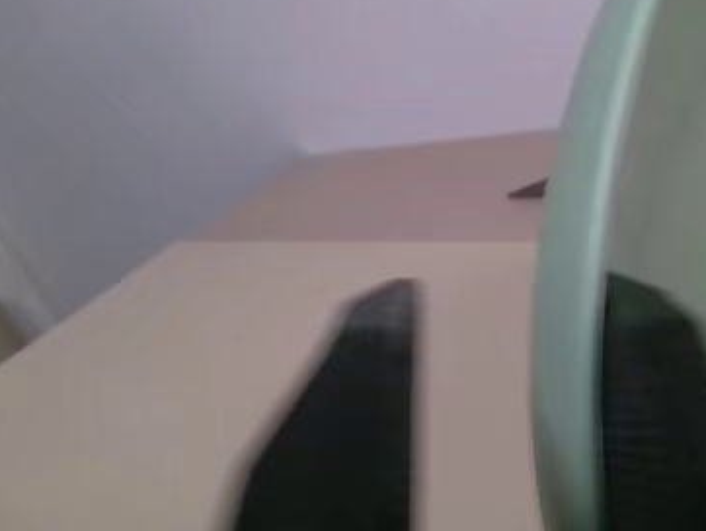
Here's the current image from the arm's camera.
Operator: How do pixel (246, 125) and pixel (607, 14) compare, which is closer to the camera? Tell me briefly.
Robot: Pixel (607, 14), by the look of it.
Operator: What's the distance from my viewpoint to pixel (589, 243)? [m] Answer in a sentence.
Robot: That's 0.077 m.
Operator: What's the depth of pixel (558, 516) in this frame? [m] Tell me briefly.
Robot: Depth: 0.076 m.
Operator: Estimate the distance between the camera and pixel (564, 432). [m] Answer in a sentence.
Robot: I'd estimate 0.076 m.
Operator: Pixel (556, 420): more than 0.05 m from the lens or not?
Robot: yes
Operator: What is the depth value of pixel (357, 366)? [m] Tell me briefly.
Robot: About 0.074 m.
